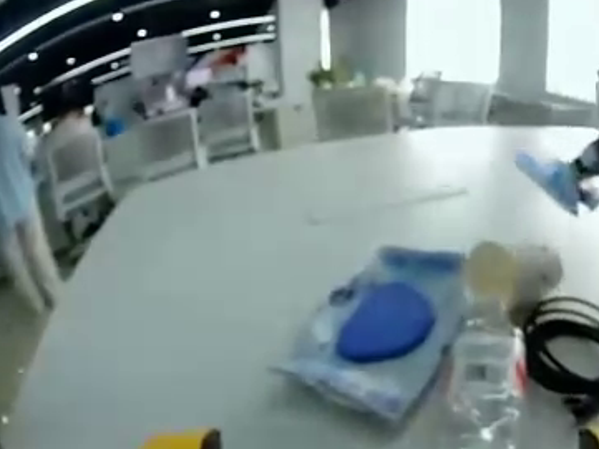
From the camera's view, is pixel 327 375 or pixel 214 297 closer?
pixel 327 375

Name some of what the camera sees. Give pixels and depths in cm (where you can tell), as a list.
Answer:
- clear plastic water bottle (480, 418)
- round-edged table (185, 327): 35.5 cm
- long white power strip (387, 204): 56.4 cm

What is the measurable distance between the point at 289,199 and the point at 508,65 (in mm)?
2901

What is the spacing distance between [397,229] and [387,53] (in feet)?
15.762

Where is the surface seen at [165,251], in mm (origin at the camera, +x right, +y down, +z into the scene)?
(-220, 34, 543)

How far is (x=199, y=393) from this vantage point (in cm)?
26.7

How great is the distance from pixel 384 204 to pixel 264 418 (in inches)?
16.18

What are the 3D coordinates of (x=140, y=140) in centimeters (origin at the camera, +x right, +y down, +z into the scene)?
(-110.6, -59.5, 218.7)

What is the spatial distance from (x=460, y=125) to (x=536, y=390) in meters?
2.588

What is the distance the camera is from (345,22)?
5.514 meters

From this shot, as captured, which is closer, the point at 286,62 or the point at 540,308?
the point at 540,308

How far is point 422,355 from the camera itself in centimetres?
25.4

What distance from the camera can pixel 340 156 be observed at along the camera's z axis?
899mm

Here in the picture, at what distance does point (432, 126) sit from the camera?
2390mm

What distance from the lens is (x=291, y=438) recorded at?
8.44 inches

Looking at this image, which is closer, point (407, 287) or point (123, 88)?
point (407, 287)

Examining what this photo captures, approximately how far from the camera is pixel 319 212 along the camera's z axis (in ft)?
1.871

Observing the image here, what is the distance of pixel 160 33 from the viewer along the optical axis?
538.6 cm
